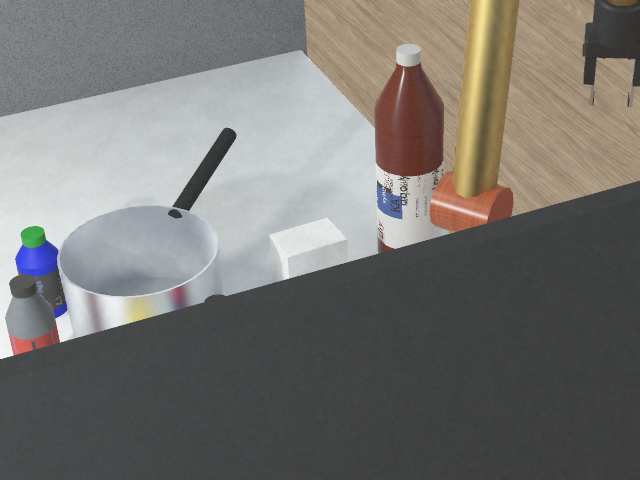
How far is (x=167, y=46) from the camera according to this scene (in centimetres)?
219.4

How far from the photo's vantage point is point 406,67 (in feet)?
5.186

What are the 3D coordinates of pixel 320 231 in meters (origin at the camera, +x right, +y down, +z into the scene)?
(0.001, -0.011, 1.671)

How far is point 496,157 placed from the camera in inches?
58.92

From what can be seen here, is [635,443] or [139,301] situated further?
[139,301]

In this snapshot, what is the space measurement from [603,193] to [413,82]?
27.01 inches

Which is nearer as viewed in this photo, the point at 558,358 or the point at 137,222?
the point at 558,358

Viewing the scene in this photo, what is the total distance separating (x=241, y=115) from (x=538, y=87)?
7.010 feet

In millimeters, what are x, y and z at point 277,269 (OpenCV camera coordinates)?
(-55, 38, 1681)

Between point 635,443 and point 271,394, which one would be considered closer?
point 271,394

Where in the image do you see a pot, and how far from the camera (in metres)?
[143,258], 1.721 metres

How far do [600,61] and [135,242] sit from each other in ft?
9.197

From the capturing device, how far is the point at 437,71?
13.730 feet

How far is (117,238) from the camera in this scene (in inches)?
66.64

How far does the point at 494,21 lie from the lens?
141.6 cm

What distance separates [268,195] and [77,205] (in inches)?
11.12

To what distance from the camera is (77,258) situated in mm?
1653

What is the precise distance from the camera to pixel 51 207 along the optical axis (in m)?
1.903
